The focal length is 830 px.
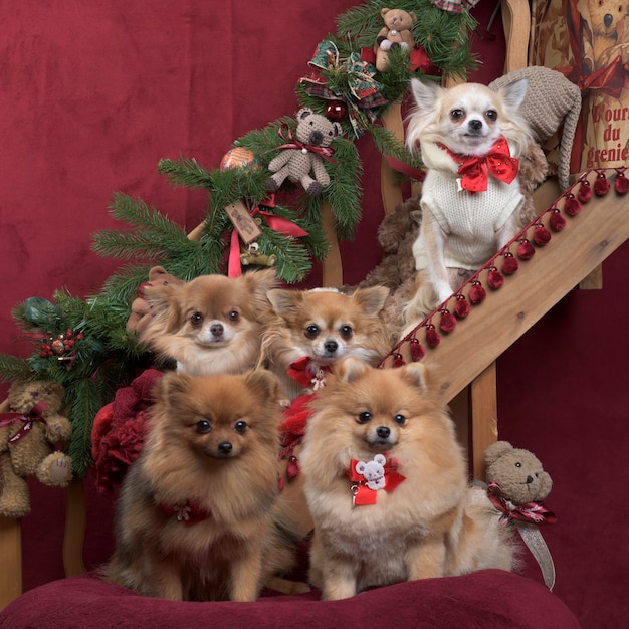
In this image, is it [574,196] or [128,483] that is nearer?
[128,483]

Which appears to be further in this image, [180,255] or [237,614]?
[180,255]

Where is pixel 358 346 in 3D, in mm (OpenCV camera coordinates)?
(115, 83, 2184)

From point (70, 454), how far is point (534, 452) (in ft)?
5.88

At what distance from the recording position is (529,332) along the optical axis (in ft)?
10.8

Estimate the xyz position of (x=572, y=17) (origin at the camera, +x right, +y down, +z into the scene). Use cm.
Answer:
(85, -97, 273)

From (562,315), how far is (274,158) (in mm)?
1353

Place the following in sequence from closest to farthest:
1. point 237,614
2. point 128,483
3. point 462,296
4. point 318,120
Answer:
1. point 237,614
2. point 128,483
3. point 462,296
4. point 318,120

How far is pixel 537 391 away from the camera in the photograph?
10.8ft

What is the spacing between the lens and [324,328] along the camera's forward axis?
2166 mm

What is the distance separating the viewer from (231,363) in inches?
84.6

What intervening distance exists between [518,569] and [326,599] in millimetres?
665

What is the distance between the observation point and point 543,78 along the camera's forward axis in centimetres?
261

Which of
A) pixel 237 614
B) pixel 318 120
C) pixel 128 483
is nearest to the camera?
pixel 237 614

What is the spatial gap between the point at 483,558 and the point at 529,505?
0.37 meters

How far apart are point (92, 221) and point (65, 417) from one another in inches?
34.8

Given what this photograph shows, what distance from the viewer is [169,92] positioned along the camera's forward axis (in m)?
3.10

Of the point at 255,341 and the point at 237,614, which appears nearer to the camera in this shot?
the point at 237,614

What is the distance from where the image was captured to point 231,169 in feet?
8.43

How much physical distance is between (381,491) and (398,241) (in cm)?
128

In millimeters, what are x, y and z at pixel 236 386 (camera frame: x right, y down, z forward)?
(-159, 147, 1701)

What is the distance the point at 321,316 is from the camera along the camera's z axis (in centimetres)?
216

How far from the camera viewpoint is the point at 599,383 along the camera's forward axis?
3219 millimetres
